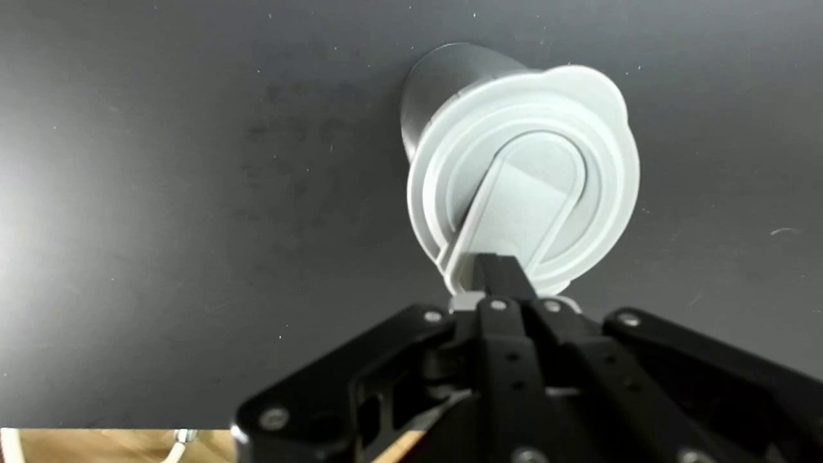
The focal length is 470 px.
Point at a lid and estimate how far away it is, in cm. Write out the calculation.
Position in the image: (524, 174)
Endpoints: (407, 203), (638, 167)
Size in the image = √((638 - 407)² + (203 - 167)²) = 234 px
True size ≈ 8.6 cm
Distance = focal length × true size / size in the image = 470 × 8.6 / 234 = 17.3 cm
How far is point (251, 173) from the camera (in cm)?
41.8
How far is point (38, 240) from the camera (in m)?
0.440
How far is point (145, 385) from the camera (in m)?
0.509
